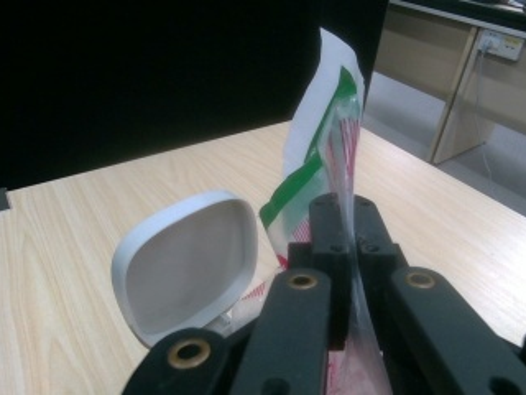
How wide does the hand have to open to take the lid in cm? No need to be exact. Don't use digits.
Eight centimetres

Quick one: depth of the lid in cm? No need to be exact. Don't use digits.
Seventeen centimetres

